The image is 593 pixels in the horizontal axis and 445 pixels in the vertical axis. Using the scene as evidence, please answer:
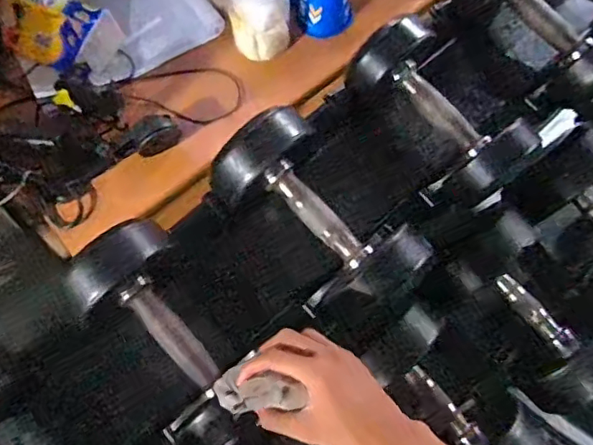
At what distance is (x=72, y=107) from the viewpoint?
76.2cm

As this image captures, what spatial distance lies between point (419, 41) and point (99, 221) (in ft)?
1.547

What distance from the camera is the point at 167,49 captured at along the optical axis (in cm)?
86.7

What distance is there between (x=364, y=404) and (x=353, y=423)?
0.018 m

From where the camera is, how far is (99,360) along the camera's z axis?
2.128 feet

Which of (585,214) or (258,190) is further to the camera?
(585,214)

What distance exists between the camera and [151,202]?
757 millimetres

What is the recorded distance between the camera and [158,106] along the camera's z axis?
0.818 meters

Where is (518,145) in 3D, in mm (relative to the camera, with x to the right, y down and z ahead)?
(255, -90, 668)

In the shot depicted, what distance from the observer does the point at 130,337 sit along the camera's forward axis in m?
0.674

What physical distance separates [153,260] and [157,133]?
239 mm

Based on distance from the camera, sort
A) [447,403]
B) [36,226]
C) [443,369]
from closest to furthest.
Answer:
[36,226] → [447,403] → [443,369]

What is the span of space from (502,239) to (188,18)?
1.945 ft

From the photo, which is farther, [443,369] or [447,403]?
[443,369]

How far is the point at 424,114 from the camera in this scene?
0.707m

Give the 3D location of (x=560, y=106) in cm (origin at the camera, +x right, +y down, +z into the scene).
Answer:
(35.4, -15.7, 78.5)

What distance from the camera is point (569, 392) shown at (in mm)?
849

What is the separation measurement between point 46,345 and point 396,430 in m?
0.400

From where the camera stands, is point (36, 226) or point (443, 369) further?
point (443, 369)

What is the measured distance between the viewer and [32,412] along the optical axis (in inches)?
23.09

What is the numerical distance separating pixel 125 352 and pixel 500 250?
57.0 cm

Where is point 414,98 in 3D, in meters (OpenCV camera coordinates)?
(0.143, -0.154, 0.708)

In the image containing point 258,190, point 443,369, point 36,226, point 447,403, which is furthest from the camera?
point 443,369
